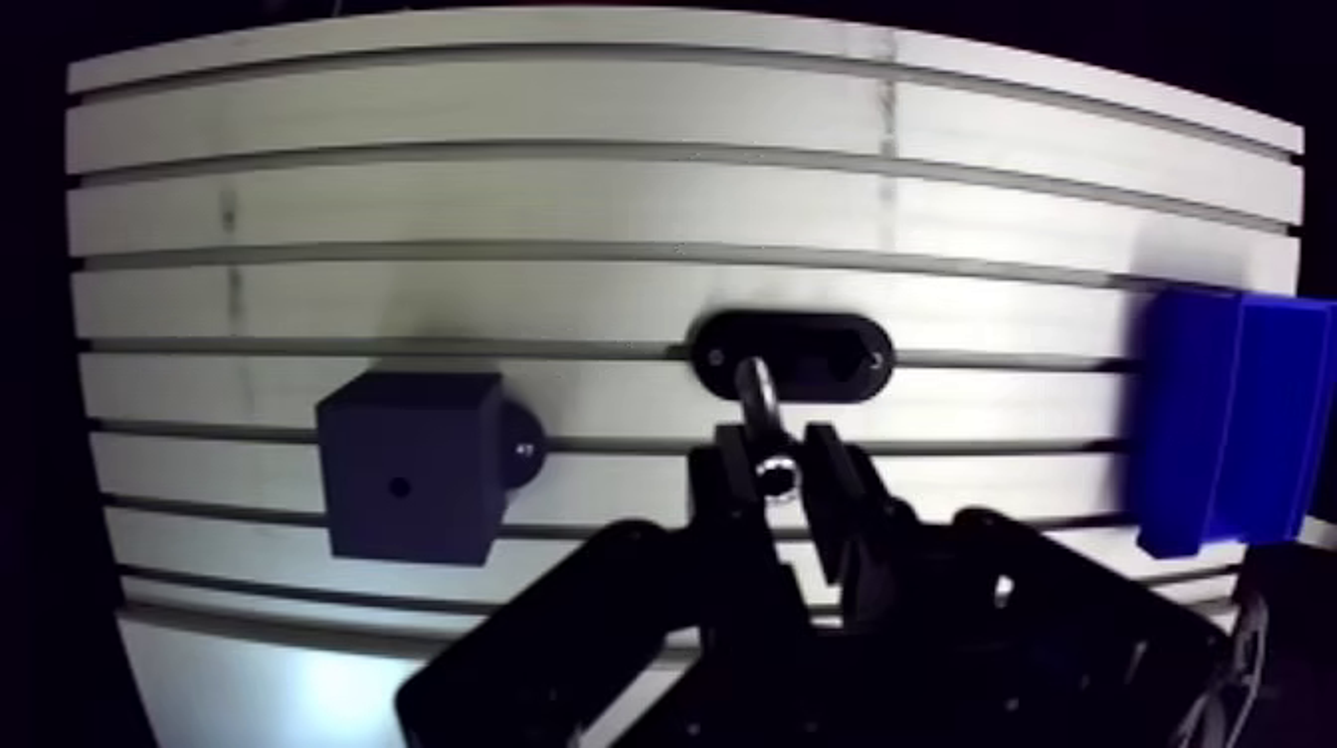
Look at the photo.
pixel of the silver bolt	(761, 406)
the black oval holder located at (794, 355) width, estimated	4.4 cm.
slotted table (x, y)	(597, 201)
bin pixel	(1224, 428)
